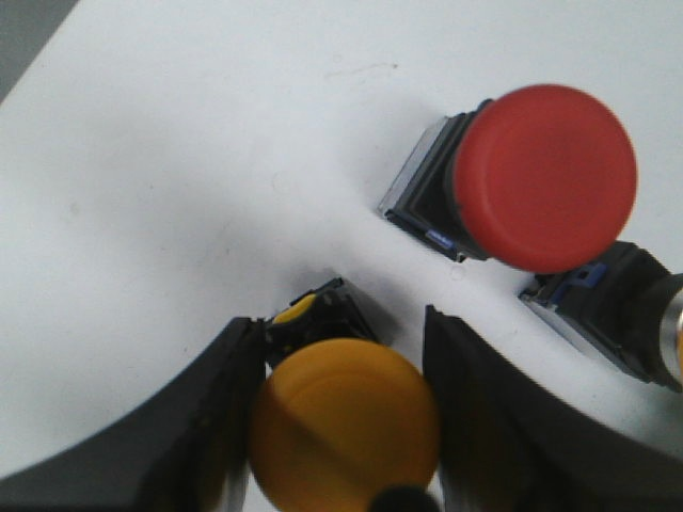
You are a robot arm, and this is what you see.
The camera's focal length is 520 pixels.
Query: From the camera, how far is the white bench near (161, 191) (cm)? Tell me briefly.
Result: 16.9 cm or so.
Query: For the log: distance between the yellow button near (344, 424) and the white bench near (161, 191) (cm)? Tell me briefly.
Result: I'd say 10.3 cm.
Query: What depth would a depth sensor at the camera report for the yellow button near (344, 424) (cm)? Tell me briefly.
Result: I'd estimate 10.0 cm.
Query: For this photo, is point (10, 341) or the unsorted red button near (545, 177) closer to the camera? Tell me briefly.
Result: The unsorted red button near (545, 177) is nearer.
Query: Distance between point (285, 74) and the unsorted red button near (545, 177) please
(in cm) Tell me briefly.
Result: Straight line: 9.9 cm.
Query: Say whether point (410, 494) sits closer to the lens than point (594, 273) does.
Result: Yes
